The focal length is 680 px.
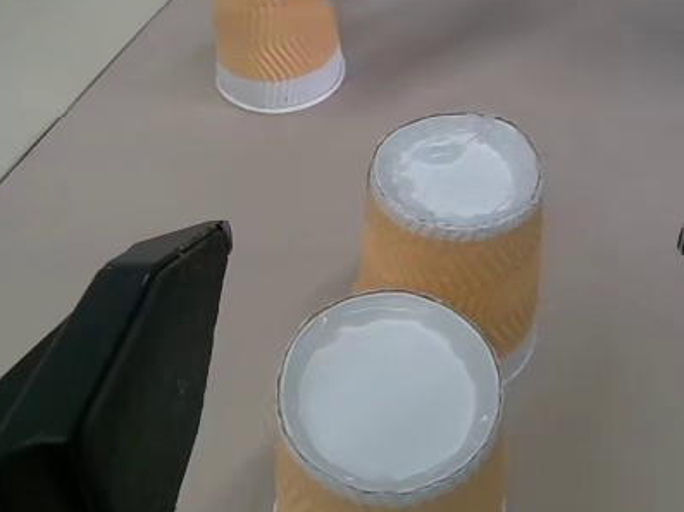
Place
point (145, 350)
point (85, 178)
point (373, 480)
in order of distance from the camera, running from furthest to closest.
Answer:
point (85, 178)
point (373, 480)
point (145, 350)

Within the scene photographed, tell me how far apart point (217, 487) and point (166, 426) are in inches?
6.35

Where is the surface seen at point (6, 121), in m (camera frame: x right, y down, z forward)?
(-0.177, -0.072, 0.365)

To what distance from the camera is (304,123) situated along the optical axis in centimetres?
34.7

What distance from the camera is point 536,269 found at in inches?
8.56

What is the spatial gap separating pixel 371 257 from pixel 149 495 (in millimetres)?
147

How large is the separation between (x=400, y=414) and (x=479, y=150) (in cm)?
9.2

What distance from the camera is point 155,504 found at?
0.077 meters

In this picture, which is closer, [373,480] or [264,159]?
[373,480]

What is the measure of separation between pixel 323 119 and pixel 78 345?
0.291 meters

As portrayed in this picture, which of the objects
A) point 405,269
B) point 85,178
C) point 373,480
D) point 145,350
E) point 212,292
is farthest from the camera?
point 85,178

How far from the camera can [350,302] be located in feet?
0.557

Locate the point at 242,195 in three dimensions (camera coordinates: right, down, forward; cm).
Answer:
(-4.5, -2.8, 31.6)

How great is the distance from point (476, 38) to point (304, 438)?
30.4cm

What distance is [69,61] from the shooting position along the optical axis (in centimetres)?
39.9

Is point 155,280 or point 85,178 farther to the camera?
point 85,178

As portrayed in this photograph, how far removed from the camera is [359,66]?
376mm

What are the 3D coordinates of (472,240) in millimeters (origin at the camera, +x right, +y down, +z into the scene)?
(37, -4, 189)

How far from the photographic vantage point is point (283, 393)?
0.157 m

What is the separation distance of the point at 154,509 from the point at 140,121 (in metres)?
0.308

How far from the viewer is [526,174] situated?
199 millimetres

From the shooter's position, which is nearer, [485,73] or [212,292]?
[212,292]

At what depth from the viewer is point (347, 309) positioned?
6.64 inches
